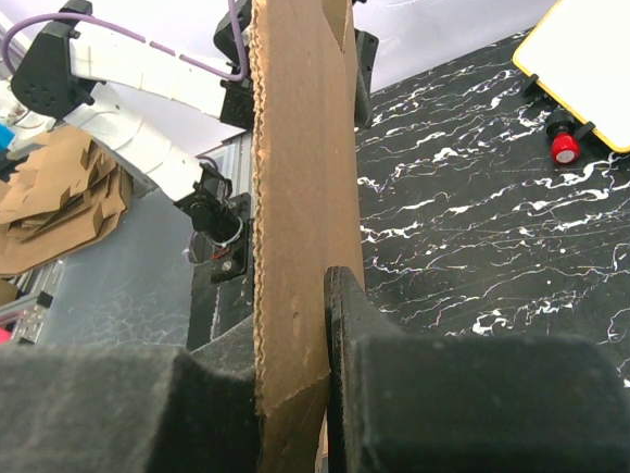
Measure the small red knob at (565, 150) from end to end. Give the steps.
Real size ≈ 4.3 cm
Edges: (565, 133), (565, 163)
Size in the image = 163 - 133 = 30 px
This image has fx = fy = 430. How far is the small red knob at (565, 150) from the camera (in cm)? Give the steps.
Distance = focal length * real size / size in the image = 430 * 4.3 / 30 = 61.6 cm
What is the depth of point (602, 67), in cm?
61.4
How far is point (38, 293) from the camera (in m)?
0.915
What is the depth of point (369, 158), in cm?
78.5
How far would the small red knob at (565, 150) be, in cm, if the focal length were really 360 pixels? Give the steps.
Distance = focal length * real size / size in the image = 360 * 4.3 / 30 = 51.6 cm
